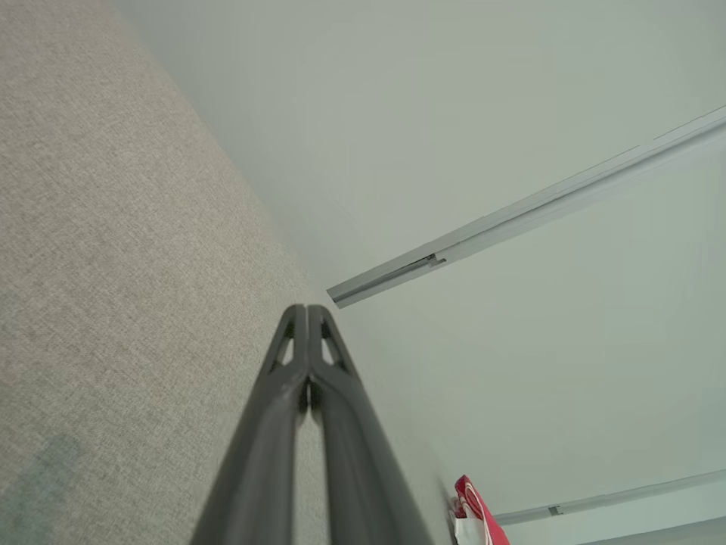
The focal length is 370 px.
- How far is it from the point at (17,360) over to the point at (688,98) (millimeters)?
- Around 758 mm.
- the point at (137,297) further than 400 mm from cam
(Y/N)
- N.
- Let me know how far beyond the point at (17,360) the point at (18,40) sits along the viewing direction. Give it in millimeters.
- Around 55 mm.
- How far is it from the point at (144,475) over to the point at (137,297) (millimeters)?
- Around 86 mm.
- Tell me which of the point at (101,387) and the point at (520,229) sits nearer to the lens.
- The point at (101,387).
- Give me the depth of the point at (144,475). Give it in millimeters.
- Around 153 mm.
